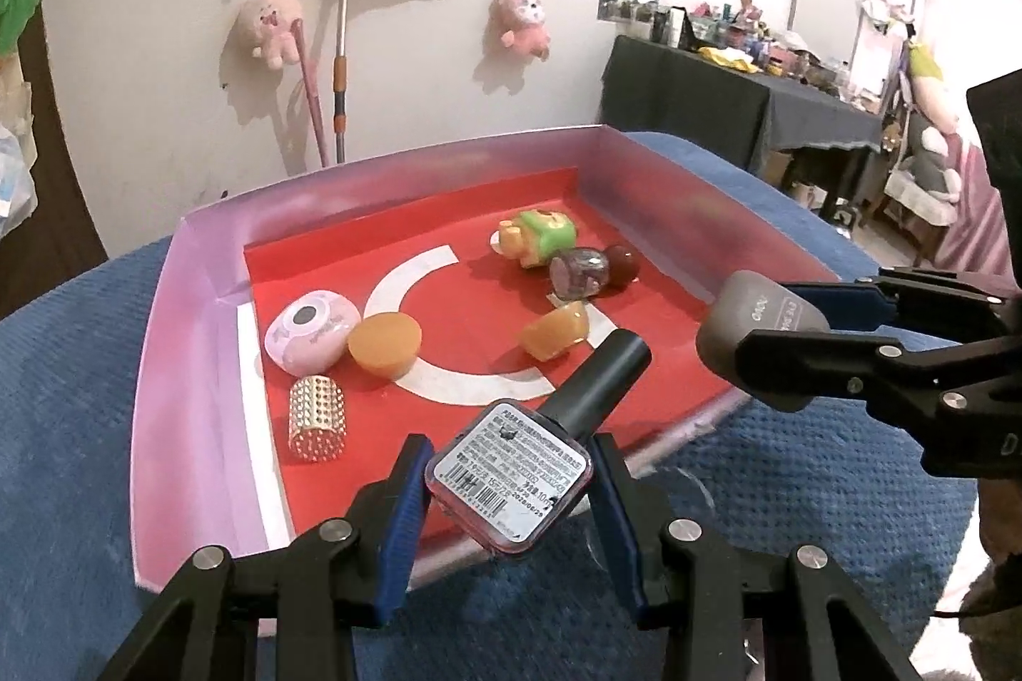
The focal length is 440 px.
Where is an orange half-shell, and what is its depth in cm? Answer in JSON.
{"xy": [554, 331], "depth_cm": 21.1}
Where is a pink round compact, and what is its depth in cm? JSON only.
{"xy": [312, 331], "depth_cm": 20.3}
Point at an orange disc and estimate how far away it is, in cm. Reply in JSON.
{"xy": [385, 344], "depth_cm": 21.0}
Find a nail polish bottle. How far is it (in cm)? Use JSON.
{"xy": [512, 481], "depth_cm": 10.0}
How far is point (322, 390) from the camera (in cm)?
18.0
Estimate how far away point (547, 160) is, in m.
0.315
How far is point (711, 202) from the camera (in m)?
0.250
